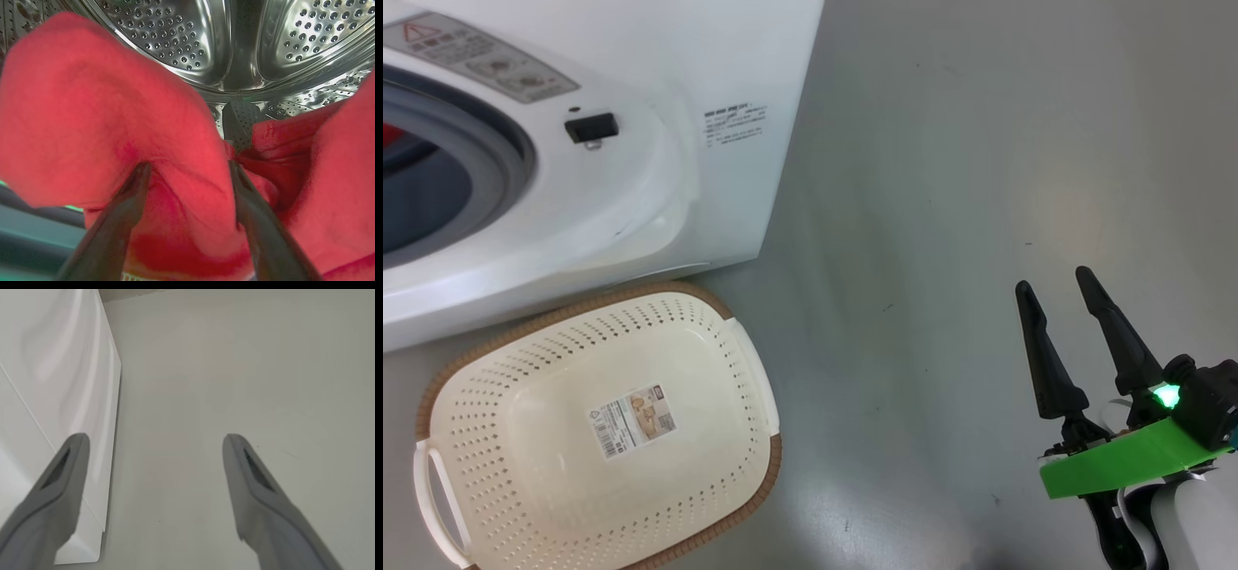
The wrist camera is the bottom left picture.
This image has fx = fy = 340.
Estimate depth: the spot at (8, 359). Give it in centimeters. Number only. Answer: 27.8
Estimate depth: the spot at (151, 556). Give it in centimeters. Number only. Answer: 49.1
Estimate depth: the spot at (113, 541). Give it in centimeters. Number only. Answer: 51.1
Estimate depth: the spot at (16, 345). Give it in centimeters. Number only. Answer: 29.6
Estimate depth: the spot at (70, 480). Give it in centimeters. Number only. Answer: 8.7
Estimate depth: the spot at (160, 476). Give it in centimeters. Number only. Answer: 58.2
